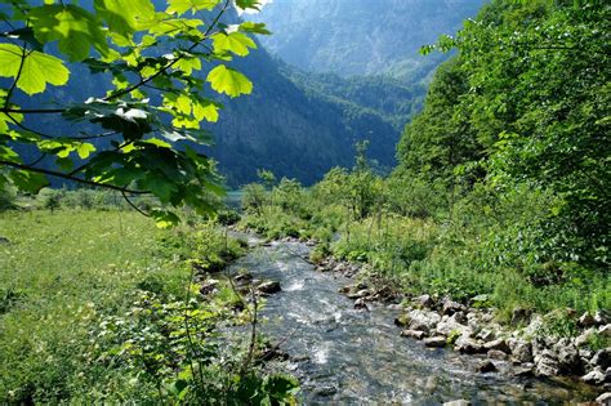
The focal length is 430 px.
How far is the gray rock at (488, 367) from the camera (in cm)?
866.4
